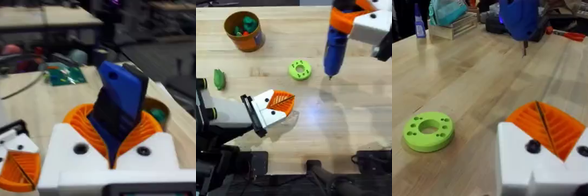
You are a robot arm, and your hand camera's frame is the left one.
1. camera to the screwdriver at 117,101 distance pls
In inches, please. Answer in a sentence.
In camera coordinates, the screwdriver at 117,101 has a depth of 6.4 inches.
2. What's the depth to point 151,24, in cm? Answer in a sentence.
Point 151,24 sits 409.8 centimetres from the camera.
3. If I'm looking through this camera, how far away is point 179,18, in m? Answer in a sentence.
In camera coordinates, point 179,18 has a depth of 4.018 metres.
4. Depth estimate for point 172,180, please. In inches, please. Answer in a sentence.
The range from the camera to point 172,180 is 4.1 inches.
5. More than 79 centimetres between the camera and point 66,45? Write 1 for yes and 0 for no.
1
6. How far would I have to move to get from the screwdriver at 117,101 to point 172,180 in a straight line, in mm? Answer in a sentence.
The distance of the screwdriver at 117,101 from point 172,180 is about 76 millimetres.
